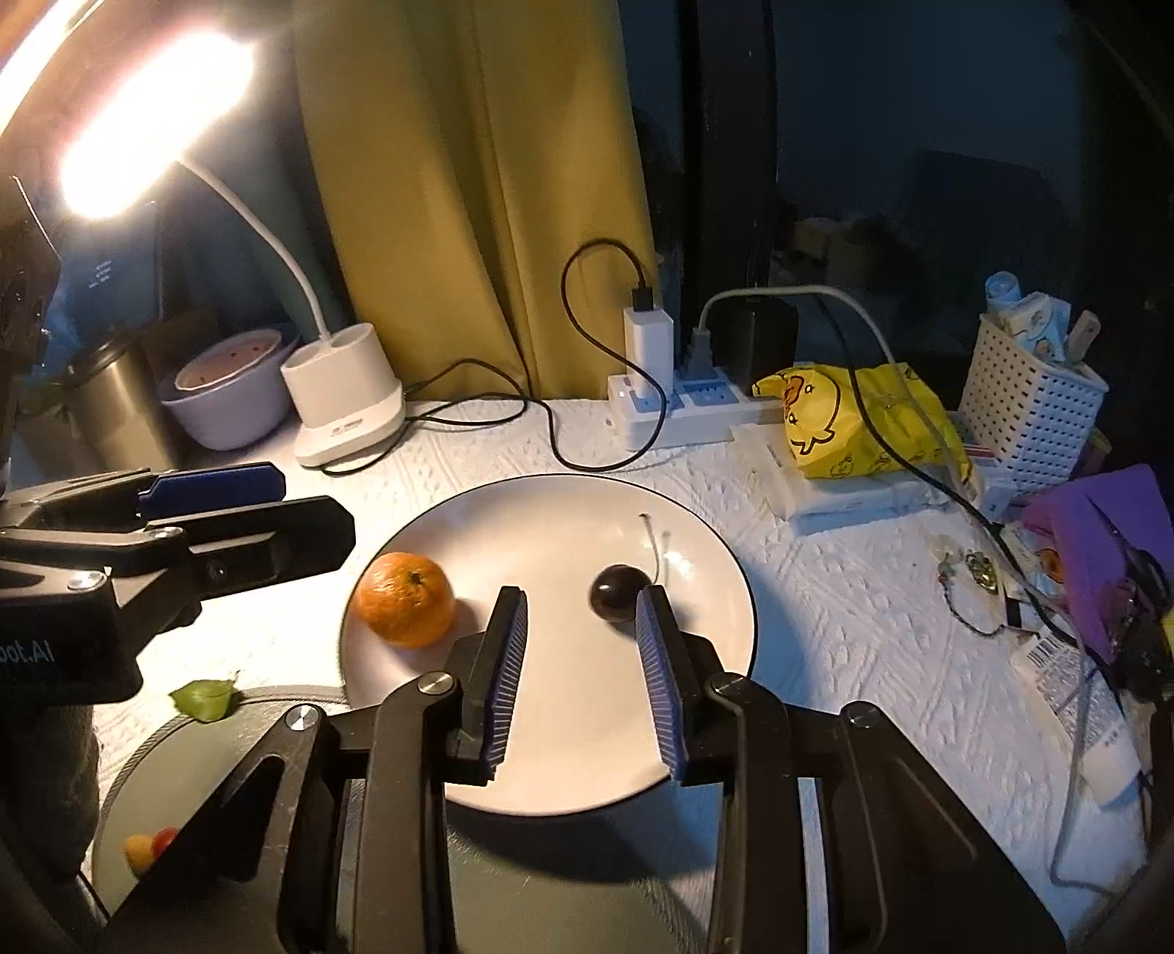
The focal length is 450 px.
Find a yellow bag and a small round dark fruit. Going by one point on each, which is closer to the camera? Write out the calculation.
Yellow bag: pixel (829, 439), depth ≈ 23.0 cm
Small round dark fruit: pixel (617, 588), depth ≈ 18.9 cm
Compare the depths: 18.9 < 23.0
Closer: small round dark fruit
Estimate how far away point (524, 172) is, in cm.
25.4
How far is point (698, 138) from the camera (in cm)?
27.3
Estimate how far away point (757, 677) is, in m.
0.175
